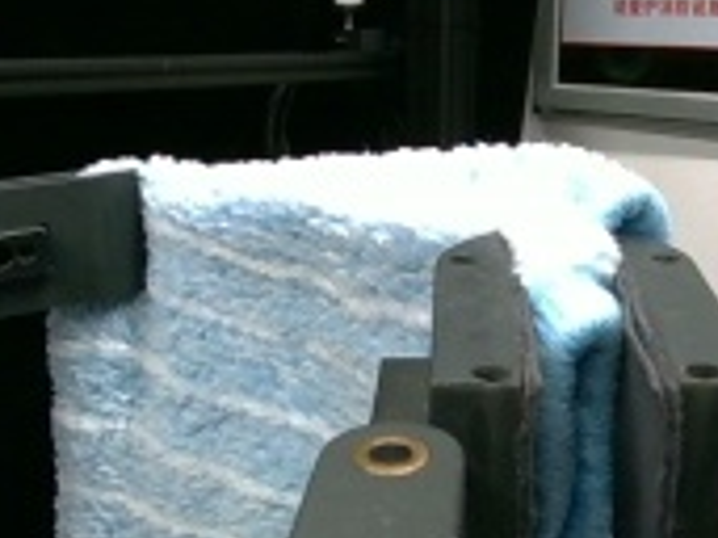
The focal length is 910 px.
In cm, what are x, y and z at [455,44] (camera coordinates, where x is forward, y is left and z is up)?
(129.7, -14.2, 32.3)

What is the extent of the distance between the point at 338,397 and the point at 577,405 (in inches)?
2.95

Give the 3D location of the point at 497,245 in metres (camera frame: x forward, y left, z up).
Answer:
(0.107, -0.017, 0.003)

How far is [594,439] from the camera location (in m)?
0.092

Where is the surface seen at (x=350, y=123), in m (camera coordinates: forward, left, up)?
(1.444, 0.008, 0.228)

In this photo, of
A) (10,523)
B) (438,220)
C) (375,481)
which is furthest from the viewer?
(10,523)

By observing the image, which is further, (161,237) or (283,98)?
(283,98)

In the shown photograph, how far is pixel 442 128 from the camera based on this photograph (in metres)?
1.325

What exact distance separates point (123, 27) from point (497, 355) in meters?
1.168

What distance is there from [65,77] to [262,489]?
0.963 m

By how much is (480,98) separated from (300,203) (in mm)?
1246

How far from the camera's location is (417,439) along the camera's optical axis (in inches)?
2.80

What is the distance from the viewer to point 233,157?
133.0 cm

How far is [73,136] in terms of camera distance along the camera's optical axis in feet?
3.843

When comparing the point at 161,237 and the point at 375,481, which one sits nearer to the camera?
the point at 375,481

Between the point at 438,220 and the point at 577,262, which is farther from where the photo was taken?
the point at 438,220

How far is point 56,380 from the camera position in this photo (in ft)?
0.638

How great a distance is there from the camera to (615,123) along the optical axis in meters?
1.446

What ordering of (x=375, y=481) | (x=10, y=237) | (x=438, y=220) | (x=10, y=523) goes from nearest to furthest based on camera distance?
(x=375, y=481) → (x=438, y=220) → (x=10, y=237) → (x=10, y=523)

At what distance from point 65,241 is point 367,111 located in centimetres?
129.8

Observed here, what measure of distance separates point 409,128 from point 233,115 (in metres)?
0.258

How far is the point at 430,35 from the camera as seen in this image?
129.8 cm

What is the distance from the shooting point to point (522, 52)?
4.320 ft
